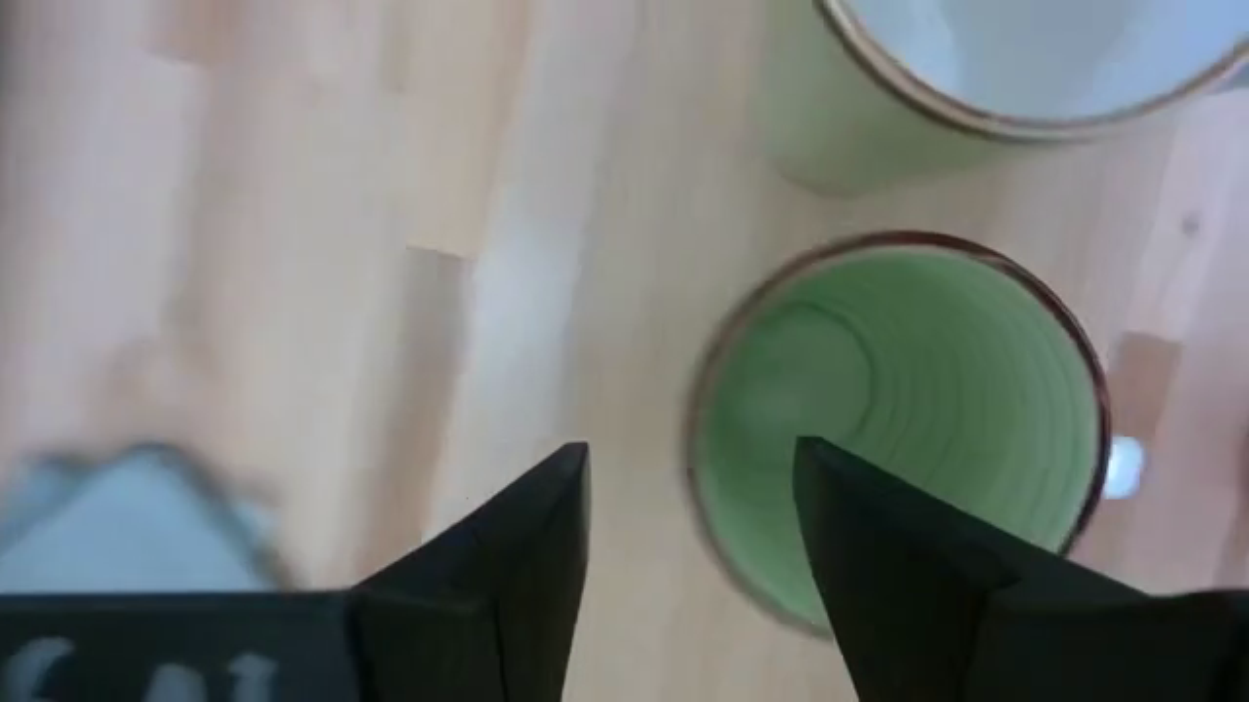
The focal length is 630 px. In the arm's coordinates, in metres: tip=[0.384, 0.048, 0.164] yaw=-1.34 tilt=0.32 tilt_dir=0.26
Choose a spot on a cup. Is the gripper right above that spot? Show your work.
Cup: pixel (826, 350)
Spot straight below the gripper: (660, 390)
Offset right in the picture ≈ 0.071 m
Offset up in the picture ≈ 0.017 m
Picture right, in the arm's axes = (cos(yaw), sin(yaw)) = (cos(-1.34), sin(-1.34)) = (0.229, -0.973)
Picture up, in the arm's axes = (-sin(yaw), cos(yaw)) = (0.973, 0.229)
Move = offset right × picture right + offset up × picture up = 0.071 × (0.229, -0.973) + 0.017 × (0.973, 0.229) = (0.033, -0.065) m
New position = tip + move = (0.384, 0.048) + (0.033, -0.065) = (0.417, -0.017) m
Distance to move = √(0.033² + (-0.065)²) = 0.073 m
Lined up (within 0.02 m)? 0.073 ≥ 0.02, so no
